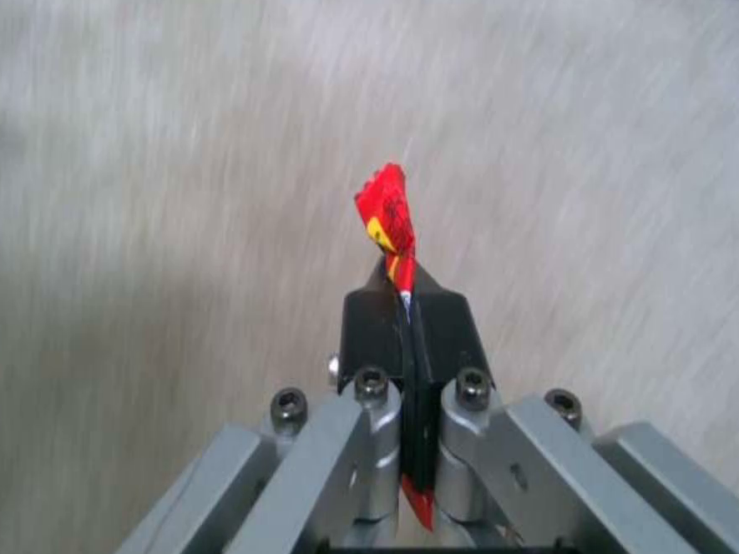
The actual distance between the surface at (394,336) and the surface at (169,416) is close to one hundred two millimetres.
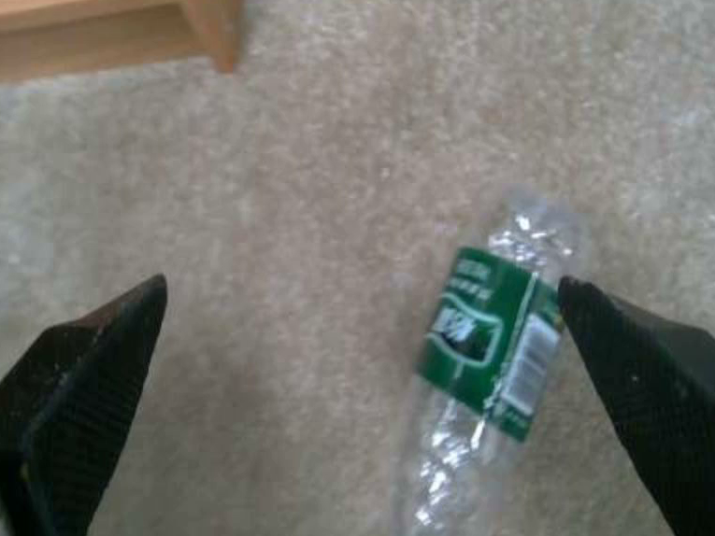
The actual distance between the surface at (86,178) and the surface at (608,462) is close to three hundred seventy millimetres.
